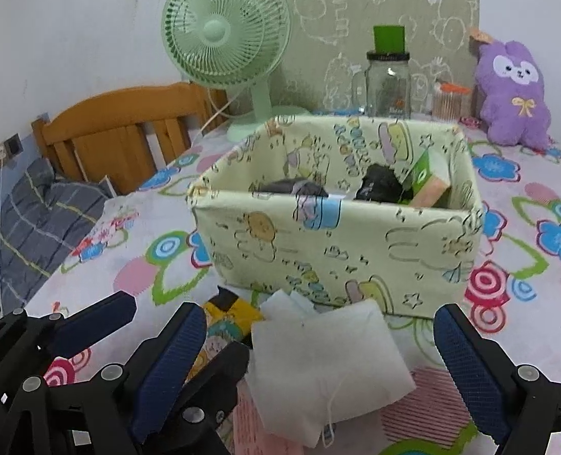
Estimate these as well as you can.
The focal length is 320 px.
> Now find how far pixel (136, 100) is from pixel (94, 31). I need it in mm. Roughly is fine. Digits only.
290
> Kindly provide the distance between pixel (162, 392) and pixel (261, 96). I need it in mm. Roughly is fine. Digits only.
552
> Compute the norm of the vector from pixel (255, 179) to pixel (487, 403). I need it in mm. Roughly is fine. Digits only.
258
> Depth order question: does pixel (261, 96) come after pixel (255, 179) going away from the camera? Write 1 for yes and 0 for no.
1
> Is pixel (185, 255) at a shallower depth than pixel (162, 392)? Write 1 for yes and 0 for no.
0
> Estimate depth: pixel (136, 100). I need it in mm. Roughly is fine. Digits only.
749
